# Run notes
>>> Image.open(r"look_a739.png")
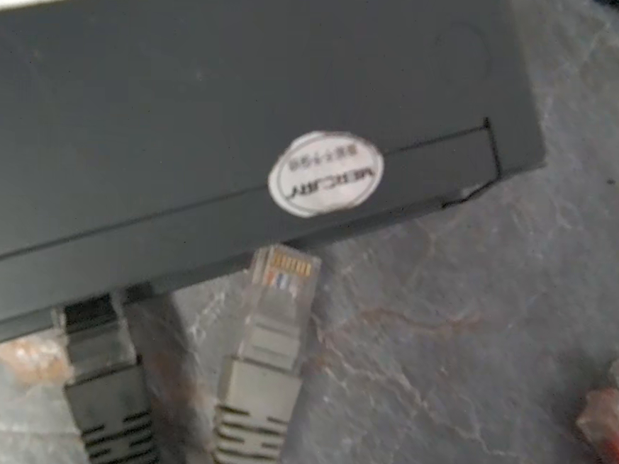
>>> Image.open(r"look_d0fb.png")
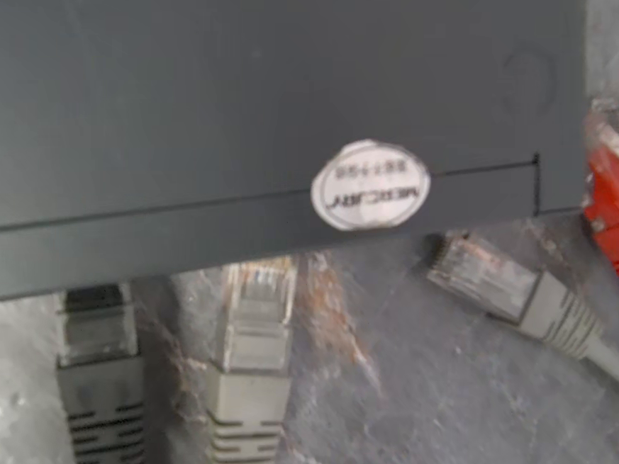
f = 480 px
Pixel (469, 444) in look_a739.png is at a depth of 11.5cm.
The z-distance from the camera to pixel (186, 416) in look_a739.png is 9.3cm.
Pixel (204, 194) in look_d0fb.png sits 7.0cm from the camera.
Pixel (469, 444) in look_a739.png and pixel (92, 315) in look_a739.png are 8.8cm apart.
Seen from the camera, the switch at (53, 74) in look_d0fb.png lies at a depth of 6.0cm.
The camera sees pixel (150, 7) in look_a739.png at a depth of 7.7cm.
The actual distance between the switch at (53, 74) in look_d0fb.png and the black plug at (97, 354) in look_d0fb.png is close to 3.9cm.
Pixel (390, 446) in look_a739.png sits 10.8cm from the camera.
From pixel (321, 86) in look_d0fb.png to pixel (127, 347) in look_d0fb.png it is 4.9cm.
